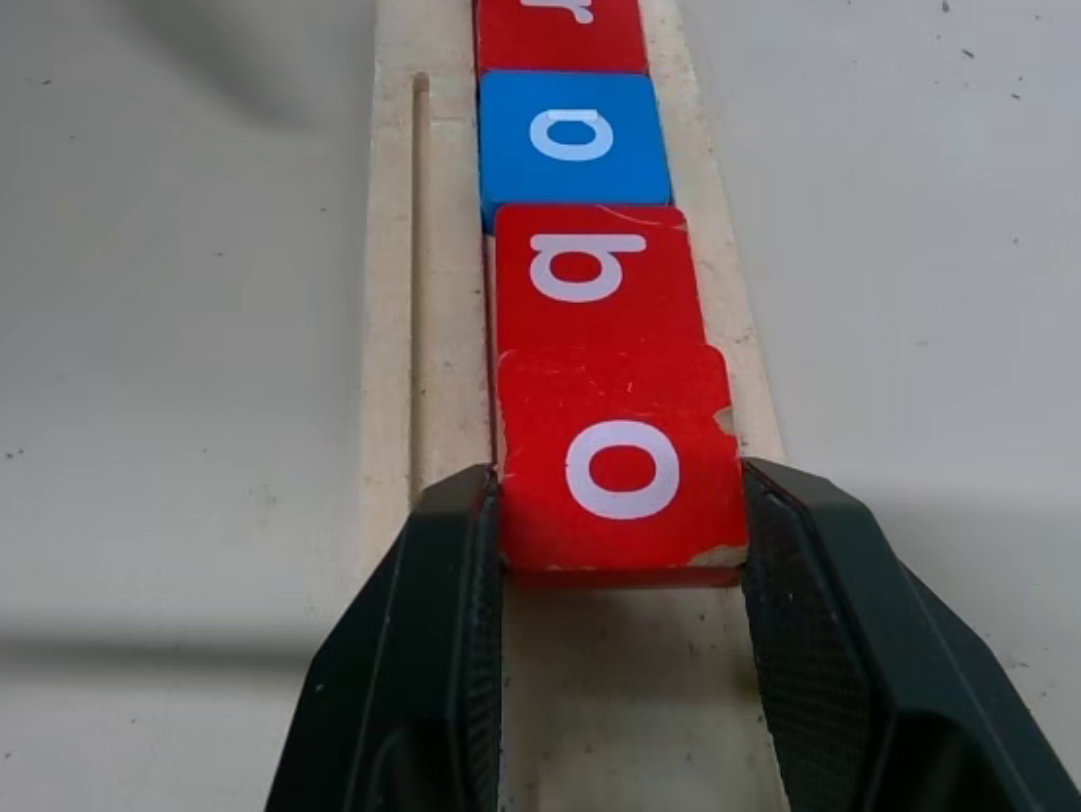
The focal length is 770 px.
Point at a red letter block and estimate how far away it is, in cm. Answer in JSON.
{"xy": [543, 16], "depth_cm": 14.0}
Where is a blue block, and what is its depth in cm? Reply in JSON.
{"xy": [568, 137], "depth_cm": 12.7}
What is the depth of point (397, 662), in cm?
6.2
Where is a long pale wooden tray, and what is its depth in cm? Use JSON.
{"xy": [639, 758], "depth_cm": 9.3}
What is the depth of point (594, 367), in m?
0.099
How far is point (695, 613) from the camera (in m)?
0.102
